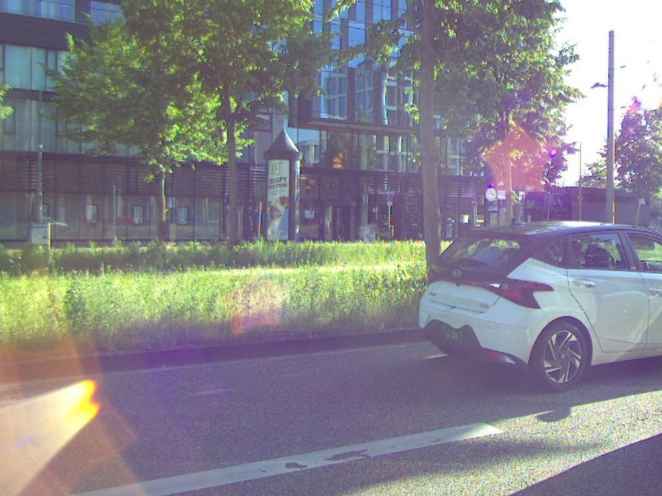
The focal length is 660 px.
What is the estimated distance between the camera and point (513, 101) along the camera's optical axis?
2297 centimetres

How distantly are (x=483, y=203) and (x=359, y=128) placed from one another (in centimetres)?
1232

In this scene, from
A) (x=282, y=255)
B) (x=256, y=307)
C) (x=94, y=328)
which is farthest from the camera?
(x=282, y=255)

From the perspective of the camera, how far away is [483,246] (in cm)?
654

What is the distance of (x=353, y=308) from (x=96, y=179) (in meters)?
37.4

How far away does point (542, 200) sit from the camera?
132 ft

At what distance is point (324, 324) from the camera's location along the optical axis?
7737mm

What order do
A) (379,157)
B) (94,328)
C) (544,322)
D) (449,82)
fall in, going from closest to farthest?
(544,322), (94,328), (449,82), (379,157)

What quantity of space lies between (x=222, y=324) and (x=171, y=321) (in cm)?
53

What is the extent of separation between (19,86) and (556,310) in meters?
40.9

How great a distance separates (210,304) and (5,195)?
36801 millimetres

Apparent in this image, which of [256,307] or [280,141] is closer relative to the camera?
[256,307]

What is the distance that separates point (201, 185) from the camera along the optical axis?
1751 inches

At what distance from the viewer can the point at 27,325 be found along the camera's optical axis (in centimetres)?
703

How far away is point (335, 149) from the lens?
53.5 meters

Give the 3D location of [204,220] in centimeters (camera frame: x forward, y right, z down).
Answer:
(4507, -815, -177)

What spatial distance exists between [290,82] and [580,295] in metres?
14.8

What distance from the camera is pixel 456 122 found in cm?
2168

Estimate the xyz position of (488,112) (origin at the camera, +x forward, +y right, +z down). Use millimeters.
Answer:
(22344, 5481, -4524)

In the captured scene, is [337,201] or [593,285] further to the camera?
[337,201]

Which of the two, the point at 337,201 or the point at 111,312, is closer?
the point at 111,312

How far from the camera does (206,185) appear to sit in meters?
44.5

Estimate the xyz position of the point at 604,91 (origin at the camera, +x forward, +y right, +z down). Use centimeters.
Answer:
(2530, 1105, -608)
